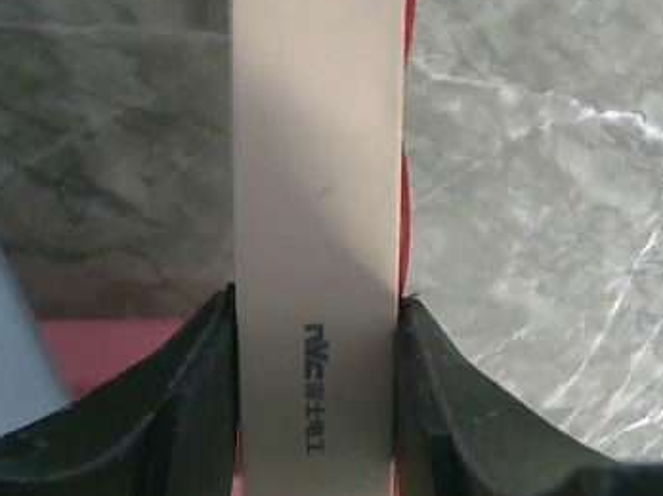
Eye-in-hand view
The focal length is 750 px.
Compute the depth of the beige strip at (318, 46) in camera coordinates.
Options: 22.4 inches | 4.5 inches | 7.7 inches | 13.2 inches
4.5 inches

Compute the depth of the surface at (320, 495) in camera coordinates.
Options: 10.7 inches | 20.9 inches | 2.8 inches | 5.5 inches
5.5 inches

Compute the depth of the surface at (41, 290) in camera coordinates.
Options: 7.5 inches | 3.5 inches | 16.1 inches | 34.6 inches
7.5 inches

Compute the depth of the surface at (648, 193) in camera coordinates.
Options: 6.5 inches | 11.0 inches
11.0 inches

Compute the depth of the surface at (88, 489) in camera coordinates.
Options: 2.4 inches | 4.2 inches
2.4 inches

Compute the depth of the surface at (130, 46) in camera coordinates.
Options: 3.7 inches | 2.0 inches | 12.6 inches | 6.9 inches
6.9 inches

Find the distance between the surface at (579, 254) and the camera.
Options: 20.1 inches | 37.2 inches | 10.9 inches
10.9 inches

